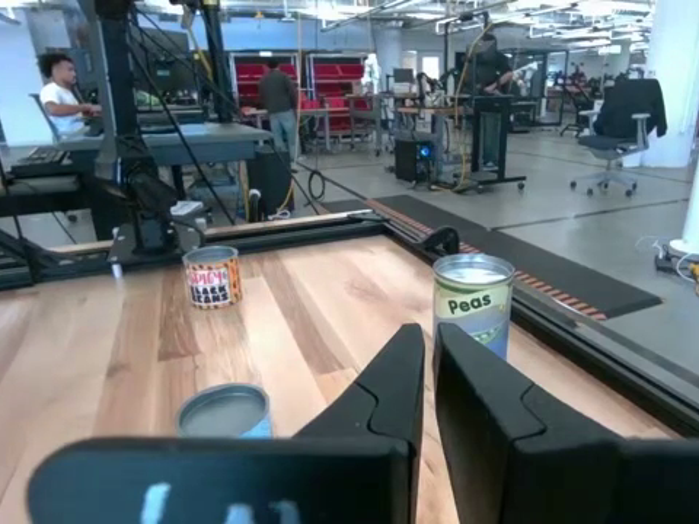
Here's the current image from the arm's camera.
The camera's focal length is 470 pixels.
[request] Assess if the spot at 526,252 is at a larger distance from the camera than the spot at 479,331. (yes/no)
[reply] Yes.
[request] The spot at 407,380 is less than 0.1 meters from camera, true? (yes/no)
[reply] Yes.
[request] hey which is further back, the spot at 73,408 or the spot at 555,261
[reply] My answer is the spot at 555,261.
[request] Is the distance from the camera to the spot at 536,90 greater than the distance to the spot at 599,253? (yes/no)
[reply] Yes.
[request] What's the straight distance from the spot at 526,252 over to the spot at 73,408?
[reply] It comes to 2.96 meters.
